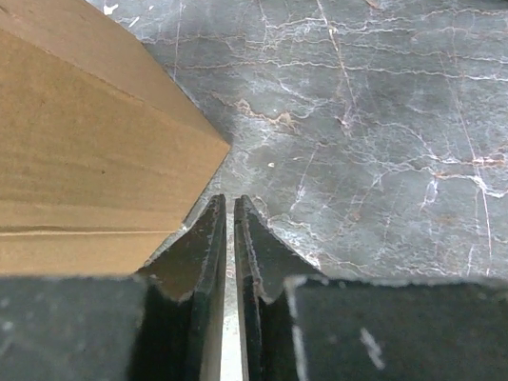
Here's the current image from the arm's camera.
- Distance, please: fingertips to the cardboard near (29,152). A rough figure will do. Write numbers in words.
- Three inches
